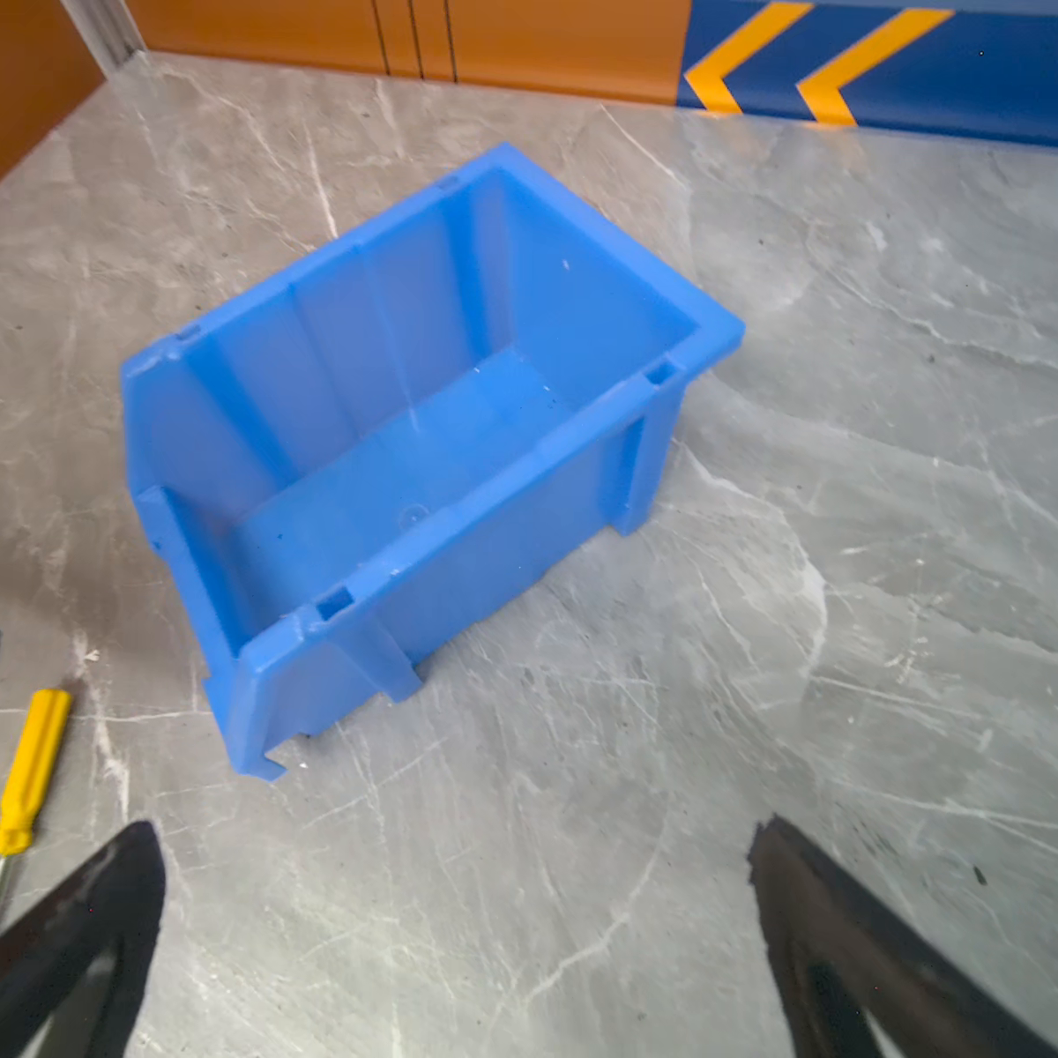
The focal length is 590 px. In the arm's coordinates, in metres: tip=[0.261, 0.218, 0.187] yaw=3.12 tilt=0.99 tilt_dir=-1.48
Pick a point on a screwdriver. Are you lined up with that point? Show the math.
Screwdriver: at (49, 707)
Where the gripper would land, going straight down: (520, 860)
Offset right in the image ≈ -0.230 m
Offset up in the image ≈ 0.064 m
Image right, in the arm's axes = (cos(yaw), sin(yaw)) = (cos(3.12), sin(3.12)) = (-1.000, 0.022)
Image up, in the arm's axes = (-sin(yaw), cos(yaw)) = (-0.022, -1.000)
Move = offset right × image right + offset up × image up = -0.230 × (-1.000, 0.022) + 0.064 × (-0.022, -1.000) = (0.229, -0.069) m
Goal = tip + move = (0.261, 0.218) + (0.229, -0.069) = (0.490, 0.149) m
Distance to move = √(0.229² + (-0.069)²) = 0.239 m
Lined up (within 0.02 m)? 0.239 ≥ 0.02, so no
